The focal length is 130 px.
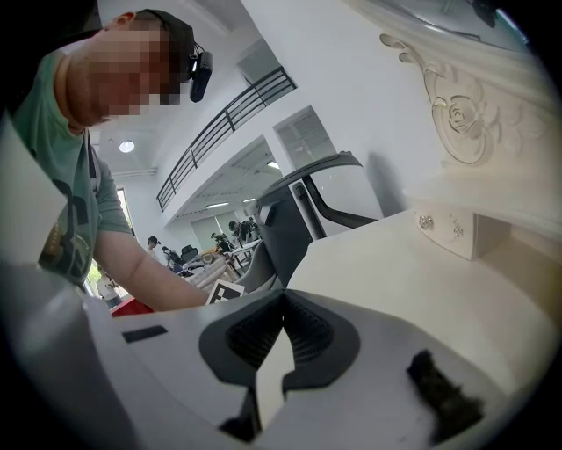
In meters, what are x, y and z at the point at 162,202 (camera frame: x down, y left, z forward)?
(-0.816, 4.505, 3.809)

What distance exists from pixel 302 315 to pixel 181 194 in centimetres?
457.4

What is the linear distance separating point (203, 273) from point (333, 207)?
1684 mm

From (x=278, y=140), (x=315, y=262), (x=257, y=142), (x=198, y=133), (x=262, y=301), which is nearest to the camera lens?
(x=262, y=301)

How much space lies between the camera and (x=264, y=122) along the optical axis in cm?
208.4

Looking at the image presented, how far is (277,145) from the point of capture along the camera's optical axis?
2.148m

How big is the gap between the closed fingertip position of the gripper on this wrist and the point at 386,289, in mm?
174

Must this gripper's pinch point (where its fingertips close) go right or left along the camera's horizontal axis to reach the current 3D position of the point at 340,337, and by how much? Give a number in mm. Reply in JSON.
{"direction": "right", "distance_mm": 33}

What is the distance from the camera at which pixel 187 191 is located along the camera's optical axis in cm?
319.2

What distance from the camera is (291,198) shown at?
61.2 cm

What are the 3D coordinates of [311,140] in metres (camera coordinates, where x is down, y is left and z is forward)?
(-2.403, -0.765, 3.343)

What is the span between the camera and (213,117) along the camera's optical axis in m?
2.525

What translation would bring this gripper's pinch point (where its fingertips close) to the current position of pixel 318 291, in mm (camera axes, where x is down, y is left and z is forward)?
(73, -71, 124)

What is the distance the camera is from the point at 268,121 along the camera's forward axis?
6.760ft

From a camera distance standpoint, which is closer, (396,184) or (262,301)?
(262,301)

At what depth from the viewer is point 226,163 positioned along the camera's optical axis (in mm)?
2631

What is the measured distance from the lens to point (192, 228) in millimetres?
4597

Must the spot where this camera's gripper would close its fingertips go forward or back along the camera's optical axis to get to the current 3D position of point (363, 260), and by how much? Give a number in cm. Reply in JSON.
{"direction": "forward", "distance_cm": 14.4}

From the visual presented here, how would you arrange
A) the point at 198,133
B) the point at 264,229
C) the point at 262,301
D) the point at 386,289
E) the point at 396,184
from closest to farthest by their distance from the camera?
the point at 262,301 < the point at 386,289 < the point at 396,184 < the point at 264,229 < the point at 198,133

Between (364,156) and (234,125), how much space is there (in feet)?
9.697

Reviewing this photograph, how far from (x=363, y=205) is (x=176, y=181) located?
4.877 metres

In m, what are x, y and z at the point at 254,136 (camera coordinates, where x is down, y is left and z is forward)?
(-1.688, 0.577, 2.228)

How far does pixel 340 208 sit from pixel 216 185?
415.3 cm

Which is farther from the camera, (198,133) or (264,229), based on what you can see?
(198,133)

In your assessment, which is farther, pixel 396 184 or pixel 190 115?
pixel 190 115

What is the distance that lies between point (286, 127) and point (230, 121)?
1.351 metres

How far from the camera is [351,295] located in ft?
0.603
